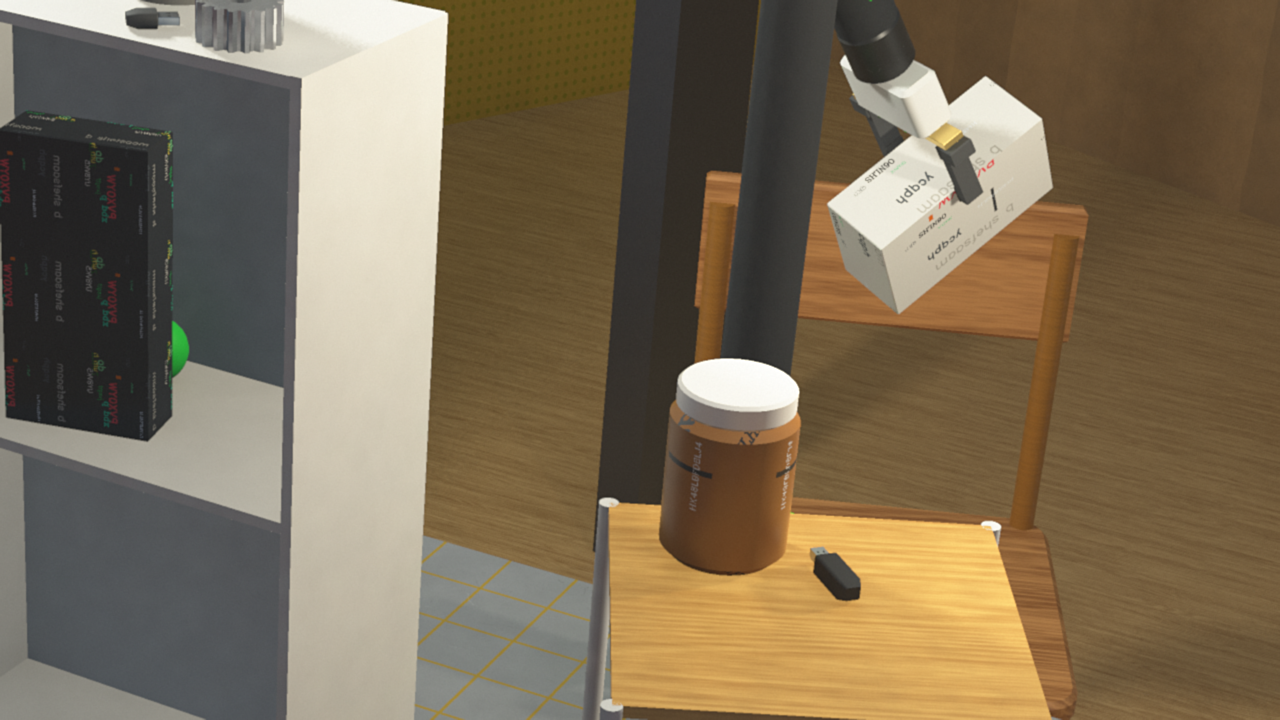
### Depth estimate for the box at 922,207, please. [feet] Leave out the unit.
6.4

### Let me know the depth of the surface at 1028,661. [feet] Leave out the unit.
4.3

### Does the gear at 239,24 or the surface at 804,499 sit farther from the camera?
surface at 804,499

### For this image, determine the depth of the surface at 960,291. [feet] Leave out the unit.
9.1

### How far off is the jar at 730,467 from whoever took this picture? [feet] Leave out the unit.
4.4

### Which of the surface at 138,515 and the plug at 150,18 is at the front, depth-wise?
plug at 150,18

